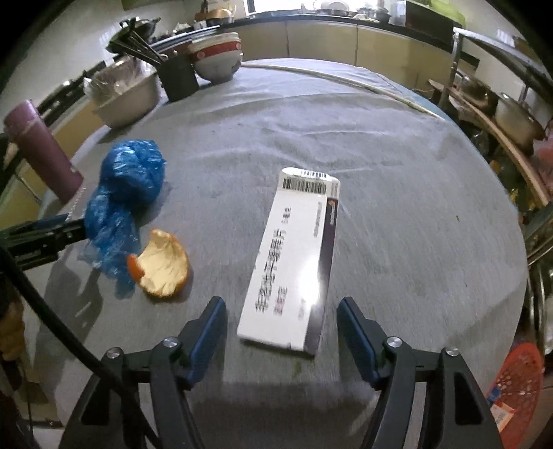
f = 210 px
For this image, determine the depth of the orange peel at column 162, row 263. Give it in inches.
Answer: 4.9 in
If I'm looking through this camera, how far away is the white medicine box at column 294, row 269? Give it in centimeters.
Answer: 12.3 cm
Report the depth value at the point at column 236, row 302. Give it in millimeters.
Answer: 131 mm
